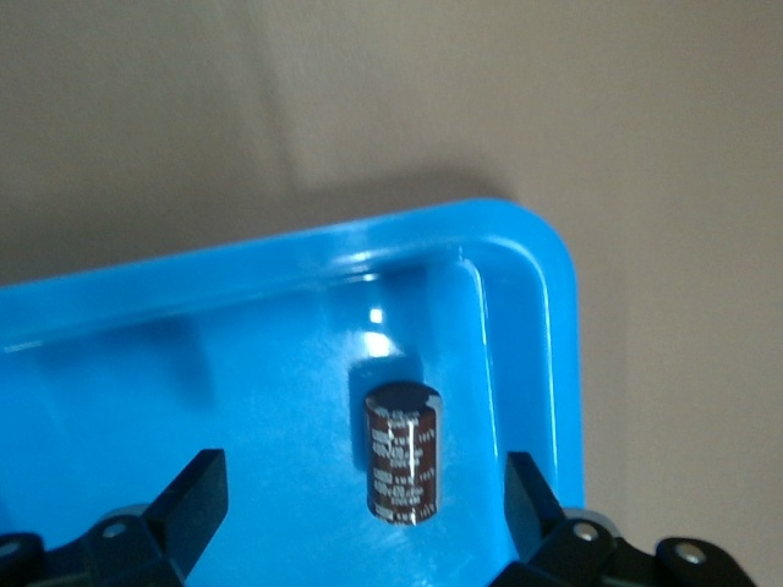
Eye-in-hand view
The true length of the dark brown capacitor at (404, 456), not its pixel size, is 5.2 cm.
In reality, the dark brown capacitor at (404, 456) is 2.6 cm wide.
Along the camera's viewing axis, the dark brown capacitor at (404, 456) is 16.9 cm out.
